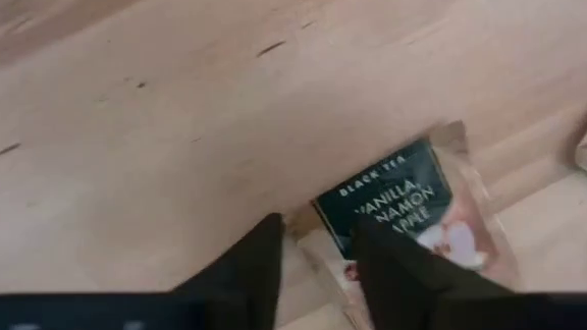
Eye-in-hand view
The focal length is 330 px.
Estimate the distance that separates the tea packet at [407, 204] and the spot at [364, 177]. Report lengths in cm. 1.6
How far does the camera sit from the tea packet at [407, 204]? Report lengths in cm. 9.7
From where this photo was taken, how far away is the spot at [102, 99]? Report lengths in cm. 8.0
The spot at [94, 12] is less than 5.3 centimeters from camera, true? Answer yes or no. No
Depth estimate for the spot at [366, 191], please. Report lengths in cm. 9.4
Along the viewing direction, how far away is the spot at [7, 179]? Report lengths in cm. 8.0
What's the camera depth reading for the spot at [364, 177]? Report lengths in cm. 9.3
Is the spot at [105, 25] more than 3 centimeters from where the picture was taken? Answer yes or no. Yes
